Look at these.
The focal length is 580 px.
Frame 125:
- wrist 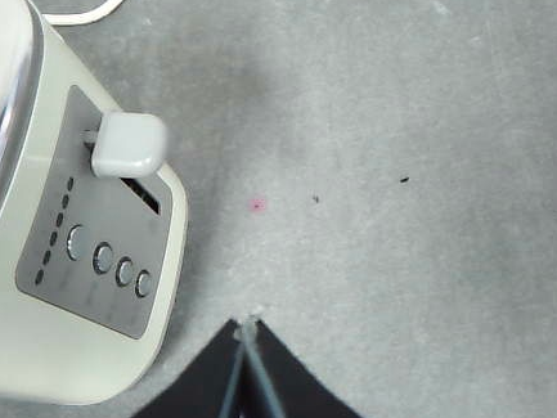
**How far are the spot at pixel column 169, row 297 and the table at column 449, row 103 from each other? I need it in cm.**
I get 20.4 cm.

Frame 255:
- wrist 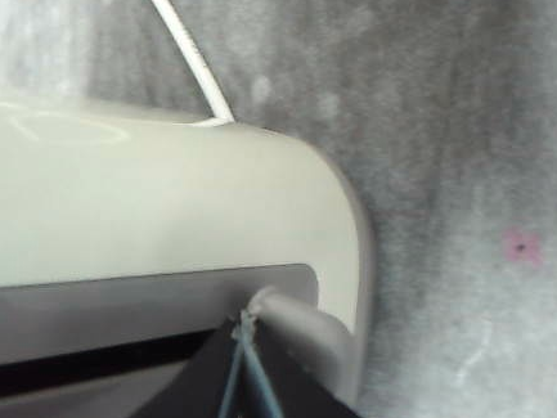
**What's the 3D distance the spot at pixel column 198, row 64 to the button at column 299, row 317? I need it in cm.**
approx 15.2 cm

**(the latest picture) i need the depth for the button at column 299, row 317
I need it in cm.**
I'd estimate 14.2 cm.

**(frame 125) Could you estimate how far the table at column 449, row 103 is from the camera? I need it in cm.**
36.0 cm.

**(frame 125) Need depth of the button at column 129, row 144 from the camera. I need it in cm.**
It's 23.2 cm away.

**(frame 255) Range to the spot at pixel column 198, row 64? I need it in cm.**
Maybe 25.7 cm.

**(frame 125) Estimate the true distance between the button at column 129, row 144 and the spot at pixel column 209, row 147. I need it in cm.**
Somewhere around 15.3 cm.

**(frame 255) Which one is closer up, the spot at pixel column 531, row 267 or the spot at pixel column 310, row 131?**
The spot at pixel column 531, row 267 is closer.

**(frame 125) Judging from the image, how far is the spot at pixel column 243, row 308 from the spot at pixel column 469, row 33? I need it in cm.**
They're about 22.3 cm apart.

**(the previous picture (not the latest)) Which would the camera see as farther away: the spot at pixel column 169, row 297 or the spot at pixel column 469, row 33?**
The spot at pixel column 469, row 33 is the farther one.

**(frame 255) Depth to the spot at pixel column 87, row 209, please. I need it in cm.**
The camera is 12.2 cm from the spot at pixel column 87, row 209.

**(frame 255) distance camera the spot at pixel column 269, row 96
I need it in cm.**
The depth is 23.0 cm.

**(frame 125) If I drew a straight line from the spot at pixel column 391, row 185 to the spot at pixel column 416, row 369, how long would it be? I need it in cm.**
Estimated: 10.7 cm.

